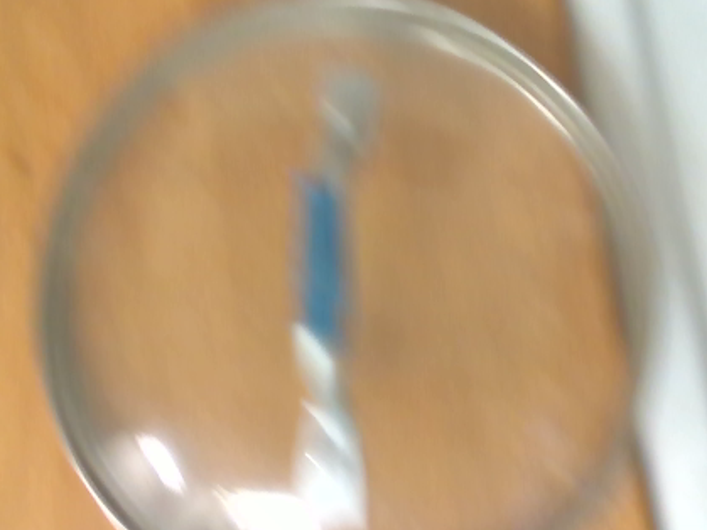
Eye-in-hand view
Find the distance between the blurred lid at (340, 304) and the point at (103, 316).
The straight-line distance between the blurred lid at (340, 304) and the point at (103, 316) is 2.5in.
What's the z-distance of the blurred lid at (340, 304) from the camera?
The photo places the blurred lid at (340, 304) at a depth of 10.7in.
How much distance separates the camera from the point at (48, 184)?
The point at (48, 184) has a depth from the camera of 11.2in.
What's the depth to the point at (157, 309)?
The photo places the point at (157, 309) at a depth of 10.9in.
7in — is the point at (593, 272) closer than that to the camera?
No.
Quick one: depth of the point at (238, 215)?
Measured from the camera, the point at (238, 215) is 11.1in away.
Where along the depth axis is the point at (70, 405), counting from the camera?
In camera coordinates, the point at (70, 405) has a depth of 10.7in.
